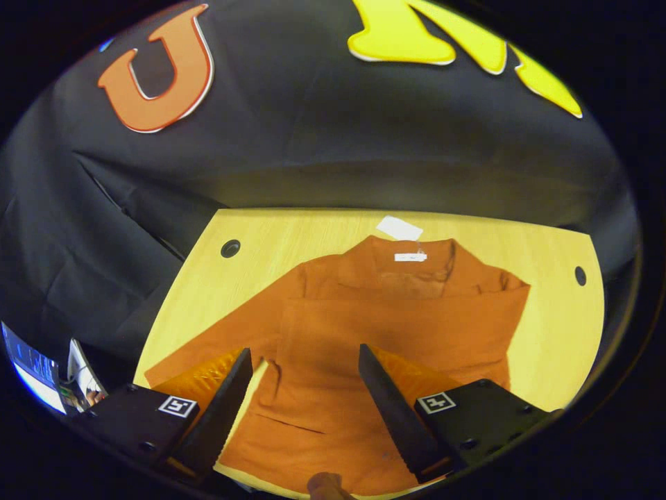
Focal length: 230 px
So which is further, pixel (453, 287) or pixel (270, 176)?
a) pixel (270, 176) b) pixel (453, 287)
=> a
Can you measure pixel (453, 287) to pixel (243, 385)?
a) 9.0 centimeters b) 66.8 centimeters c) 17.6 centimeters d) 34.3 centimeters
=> d
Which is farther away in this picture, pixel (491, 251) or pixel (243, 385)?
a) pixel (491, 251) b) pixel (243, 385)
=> a
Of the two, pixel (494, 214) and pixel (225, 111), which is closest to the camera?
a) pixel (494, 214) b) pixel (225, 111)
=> b
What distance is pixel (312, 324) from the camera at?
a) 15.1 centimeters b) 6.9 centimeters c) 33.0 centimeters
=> c
